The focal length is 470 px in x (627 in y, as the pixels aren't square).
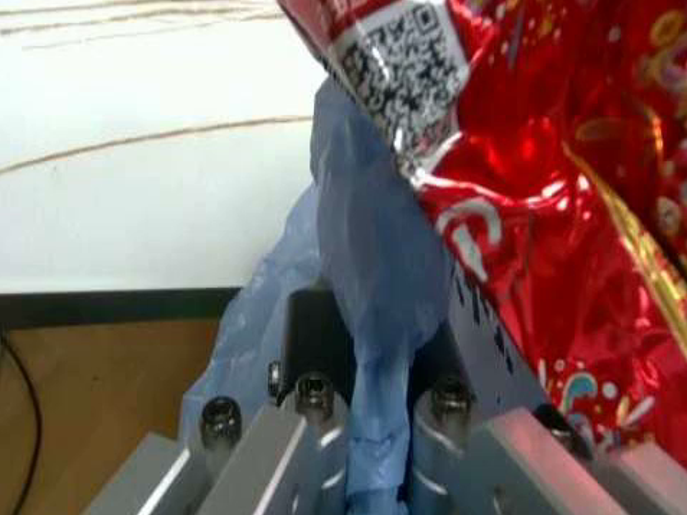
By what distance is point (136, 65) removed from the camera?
23.1 cm

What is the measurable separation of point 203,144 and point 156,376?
2.696 feet

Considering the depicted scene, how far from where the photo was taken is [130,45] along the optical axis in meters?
0.235

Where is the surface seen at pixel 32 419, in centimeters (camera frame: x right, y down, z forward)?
(-57.0, 22.2, 81.1)

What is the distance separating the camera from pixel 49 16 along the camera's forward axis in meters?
0.220

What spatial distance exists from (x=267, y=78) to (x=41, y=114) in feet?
0.390

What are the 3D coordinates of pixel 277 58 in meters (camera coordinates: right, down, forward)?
(-0.040, -0.090, 0.283)

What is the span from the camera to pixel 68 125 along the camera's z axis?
198 mm

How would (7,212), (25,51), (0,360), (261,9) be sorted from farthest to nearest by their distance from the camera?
(0,360), (261,9), (25,51), (7,212)

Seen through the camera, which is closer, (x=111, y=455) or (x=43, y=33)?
(x=43, y=33)

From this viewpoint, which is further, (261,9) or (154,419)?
(154,419)

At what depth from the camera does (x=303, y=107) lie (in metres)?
0.273

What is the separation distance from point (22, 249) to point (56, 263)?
0.012m

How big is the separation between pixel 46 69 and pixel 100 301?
9.2 centimetres

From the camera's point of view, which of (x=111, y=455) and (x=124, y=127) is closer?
(x=124, y=127)

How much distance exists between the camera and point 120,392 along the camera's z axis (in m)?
0.901

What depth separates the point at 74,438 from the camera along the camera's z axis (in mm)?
827

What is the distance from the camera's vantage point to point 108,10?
0.239 meters

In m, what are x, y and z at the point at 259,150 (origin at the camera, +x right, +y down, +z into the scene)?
(-0.044, -0.042, 0.242)

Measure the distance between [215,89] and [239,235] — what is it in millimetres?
72

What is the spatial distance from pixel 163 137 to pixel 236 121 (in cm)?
4.1

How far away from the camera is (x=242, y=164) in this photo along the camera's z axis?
0.232 m

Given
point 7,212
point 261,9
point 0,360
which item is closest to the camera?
point 7,212
